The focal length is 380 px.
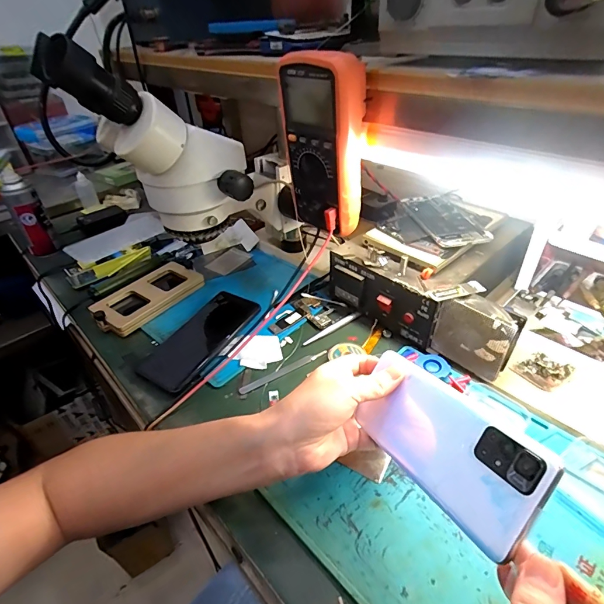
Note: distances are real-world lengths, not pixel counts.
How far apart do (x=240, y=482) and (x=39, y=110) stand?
1065 millimetres

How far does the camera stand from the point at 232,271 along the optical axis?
0.633m

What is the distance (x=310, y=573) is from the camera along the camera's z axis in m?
0.292

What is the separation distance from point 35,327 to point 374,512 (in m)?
0.924

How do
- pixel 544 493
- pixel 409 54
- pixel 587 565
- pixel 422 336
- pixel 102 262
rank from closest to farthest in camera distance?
pixel 587 565 → pixel 544 493 → pixel 409 54 → pixel 422 336 → pixel 102 262

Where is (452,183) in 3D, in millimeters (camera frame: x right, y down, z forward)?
(262, -206, 656)

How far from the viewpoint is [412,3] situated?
316 mm

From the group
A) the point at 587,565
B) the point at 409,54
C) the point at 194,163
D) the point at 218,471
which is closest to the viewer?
the point at 587,565

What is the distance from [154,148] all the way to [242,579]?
540mm

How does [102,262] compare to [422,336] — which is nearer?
[422,336]

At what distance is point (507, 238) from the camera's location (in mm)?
515

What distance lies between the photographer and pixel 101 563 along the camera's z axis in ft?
3.062

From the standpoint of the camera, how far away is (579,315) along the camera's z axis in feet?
1.652

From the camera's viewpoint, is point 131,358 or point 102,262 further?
point 102,262

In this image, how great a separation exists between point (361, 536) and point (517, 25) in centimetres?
41.1

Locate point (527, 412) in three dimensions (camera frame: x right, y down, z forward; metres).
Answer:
(0.233, 0.114, 0.389)

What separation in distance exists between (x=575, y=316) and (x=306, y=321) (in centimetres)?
36.0

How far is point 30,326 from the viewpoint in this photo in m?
0.911

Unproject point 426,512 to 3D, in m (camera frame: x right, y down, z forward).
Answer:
(0.106, 0.180, 0.322)

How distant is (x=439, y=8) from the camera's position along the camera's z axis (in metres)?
0.305

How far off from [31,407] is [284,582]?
3.668 ft

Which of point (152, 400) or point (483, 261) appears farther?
point (483, 261)

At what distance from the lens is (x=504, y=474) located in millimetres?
237
